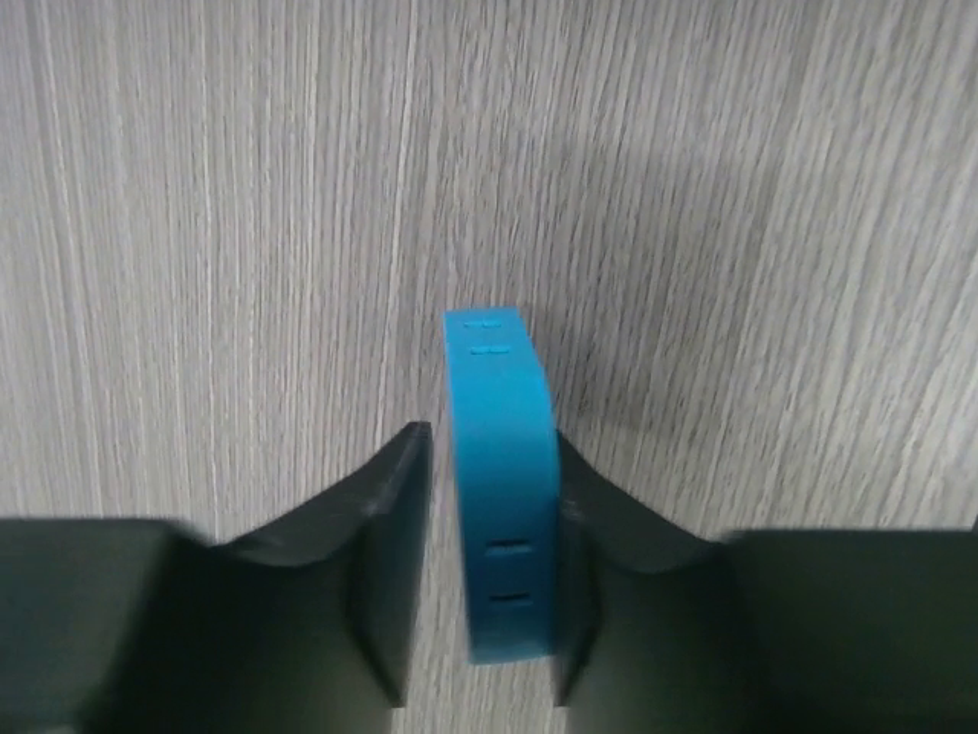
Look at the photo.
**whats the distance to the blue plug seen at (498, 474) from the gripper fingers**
0.054 m

